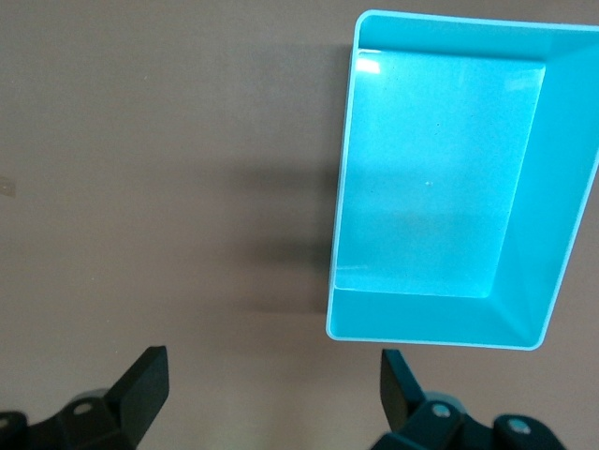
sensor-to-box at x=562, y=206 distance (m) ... 0.372
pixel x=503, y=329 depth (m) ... 0.423
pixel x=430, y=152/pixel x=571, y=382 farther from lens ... pixel x=571, y=382
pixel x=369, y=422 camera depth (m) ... 0.550
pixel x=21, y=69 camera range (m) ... 0.404
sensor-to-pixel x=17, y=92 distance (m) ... 0.411
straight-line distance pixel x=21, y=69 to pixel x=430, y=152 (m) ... 0.479
